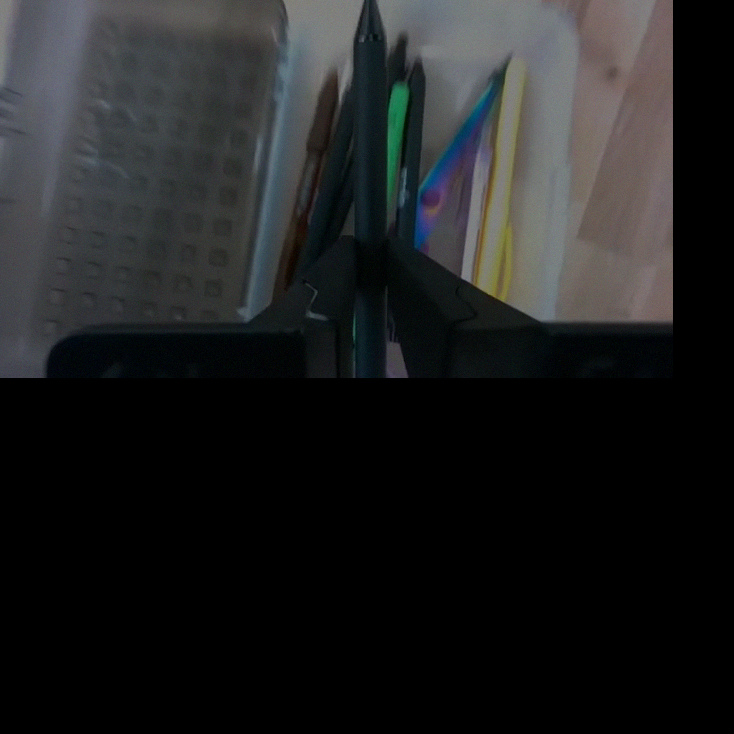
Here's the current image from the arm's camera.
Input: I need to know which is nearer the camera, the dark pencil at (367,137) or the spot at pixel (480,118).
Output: the dark pencil at (367,137)
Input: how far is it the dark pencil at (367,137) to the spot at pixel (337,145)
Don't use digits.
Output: nine centimetres
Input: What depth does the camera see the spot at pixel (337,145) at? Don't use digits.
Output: nineteen centimetres
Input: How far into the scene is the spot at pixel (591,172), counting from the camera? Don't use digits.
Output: nineteen centimetres
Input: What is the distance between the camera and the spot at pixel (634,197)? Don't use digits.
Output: eighteen centimetres
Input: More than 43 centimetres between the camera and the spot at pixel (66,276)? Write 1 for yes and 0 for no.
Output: 0
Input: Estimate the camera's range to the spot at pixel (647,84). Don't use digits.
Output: nineteen centimetres
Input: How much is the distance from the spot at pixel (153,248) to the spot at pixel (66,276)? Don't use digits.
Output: six centimetres
